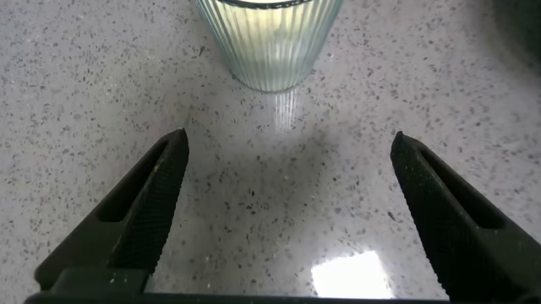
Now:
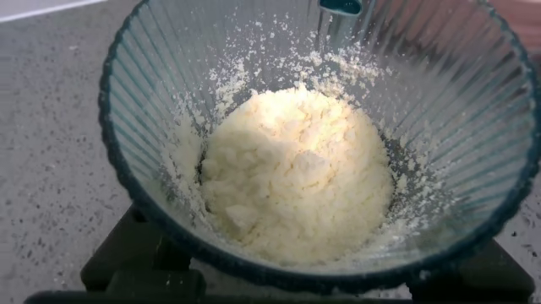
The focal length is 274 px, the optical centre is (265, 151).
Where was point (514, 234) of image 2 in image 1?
[426, 58]
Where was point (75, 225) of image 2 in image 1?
[111, 59]
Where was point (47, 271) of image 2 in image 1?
[99, 89]
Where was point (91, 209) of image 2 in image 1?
[120, 47]
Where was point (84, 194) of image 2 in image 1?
[113, 37]
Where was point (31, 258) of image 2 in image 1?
[86, 81]
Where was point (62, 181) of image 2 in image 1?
[92, 28]
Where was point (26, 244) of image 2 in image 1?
[79, 72]
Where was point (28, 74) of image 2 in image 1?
out of view
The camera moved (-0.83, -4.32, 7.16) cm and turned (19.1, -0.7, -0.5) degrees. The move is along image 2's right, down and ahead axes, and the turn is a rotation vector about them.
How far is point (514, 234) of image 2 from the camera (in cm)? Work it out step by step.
Match in image 1: (426, 58)
Lens distortion: small
Corrected for the turn = (426, 58) rotated by (-19.1, 0.7, 0.5) degrees = (422, 154)
Parallax in x = 422 - 514 = -92 px
Pixels from centre = 422 - 265 = 157 px
Depth = (focal length * move right - pixels from centre * move ahead) / parallax = (274 * (-0.83) - 157 * 7.16) / (-92) = (-227.42 - 1124.12) / (-92) = -1351.54 / (-92) = 14.7 cm
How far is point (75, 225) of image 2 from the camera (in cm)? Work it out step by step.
Match in image 1: (111, 59)
Lens distortion: small
Corrected for the turn = (111, 59) rotated by (-19.1, 0.7, 0.5) degrees = (124, 153)
Parallax in y = 153 - 225 = -72 px
Pixels from centre = 153 - 151 = 2 px
Depth = (focal length * move down - pixels from centre * move ahead) / parallax = (274 * (-4.32) - 2 * 7.16) / (-72) = (-1183.68 - 14.32) / (-72) = -1198 / (-72) = 16.6 cm
